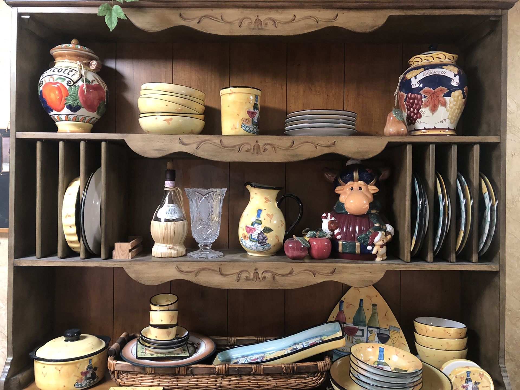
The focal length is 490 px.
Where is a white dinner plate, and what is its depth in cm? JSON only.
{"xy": [91, 214], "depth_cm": 150.2}
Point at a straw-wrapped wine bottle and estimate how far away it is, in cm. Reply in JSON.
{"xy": [169, 220], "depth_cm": 151.7}
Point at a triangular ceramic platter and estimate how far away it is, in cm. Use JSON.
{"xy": [364, 320], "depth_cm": 167.9}
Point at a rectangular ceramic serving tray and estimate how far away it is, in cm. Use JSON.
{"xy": [287, 347], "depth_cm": 157.7}
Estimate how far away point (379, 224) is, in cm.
151.6
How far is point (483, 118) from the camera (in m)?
1.535
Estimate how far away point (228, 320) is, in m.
1.726
